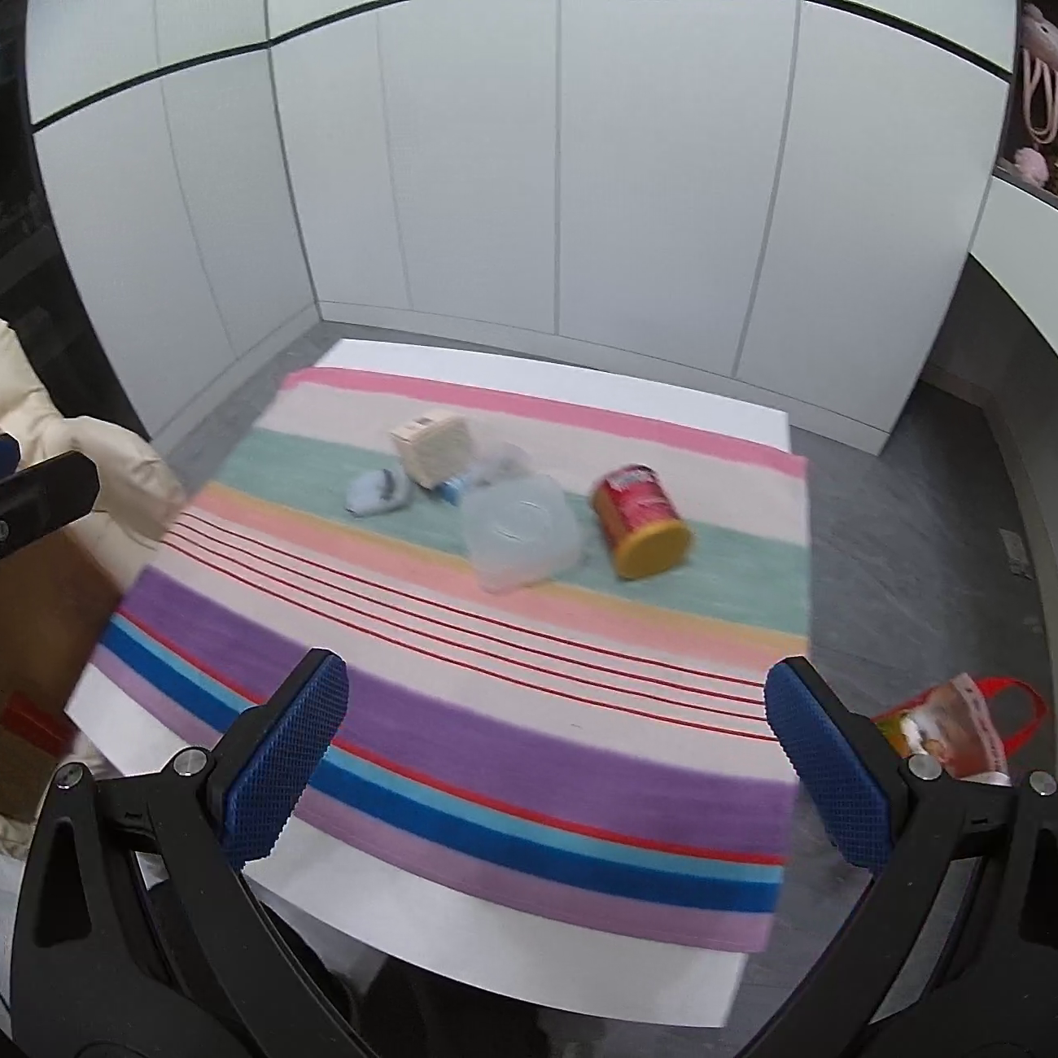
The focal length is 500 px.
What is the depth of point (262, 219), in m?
1.124
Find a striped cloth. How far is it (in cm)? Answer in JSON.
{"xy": [566, 751], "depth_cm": 27.7}
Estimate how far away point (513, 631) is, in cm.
33.0
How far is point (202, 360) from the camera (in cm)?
113.8
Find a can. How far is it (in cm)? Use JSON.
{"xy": [648, 538], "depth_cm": 32.1}
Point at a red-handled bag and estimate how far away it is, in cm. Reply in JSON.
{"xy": [946, 721], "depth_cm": 44.7}
